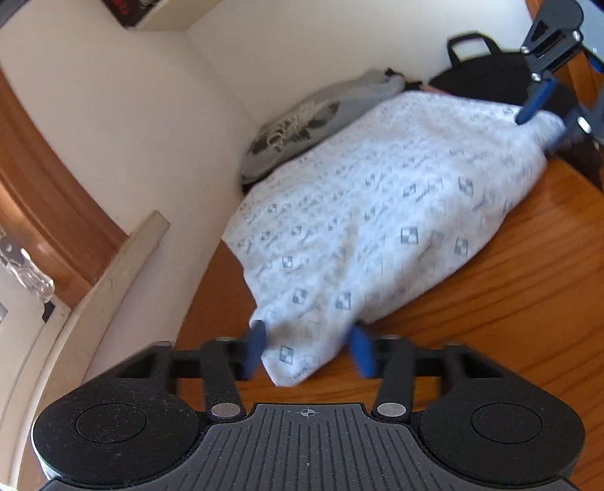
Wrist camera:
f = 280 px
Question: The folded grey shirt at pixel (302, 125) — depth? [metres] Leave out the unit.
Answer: 0.509

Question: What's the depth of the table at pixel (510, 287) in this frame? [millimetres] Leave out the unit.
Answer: 120

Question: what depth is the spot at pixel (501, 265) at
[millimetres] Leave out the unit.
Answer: 132

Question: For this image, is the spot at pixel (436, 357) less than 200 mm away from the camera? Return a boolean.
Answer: True

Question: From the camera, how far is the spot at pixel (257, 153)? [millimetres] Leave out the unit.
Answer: 556

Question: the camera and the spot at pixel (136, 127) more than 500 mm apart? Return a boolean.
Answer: False

